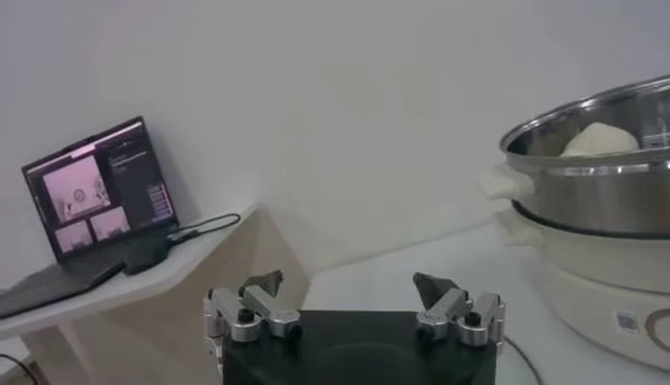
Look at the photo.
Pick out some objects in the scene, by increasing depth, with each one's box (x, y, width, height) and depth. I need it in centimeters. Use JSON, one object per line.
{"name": "white electric steamer pot", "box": [479, 77, 191, 293], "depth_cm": 29.5}
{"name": "black laptop", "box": [0, 117, 178, 202], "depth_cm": 76.7}

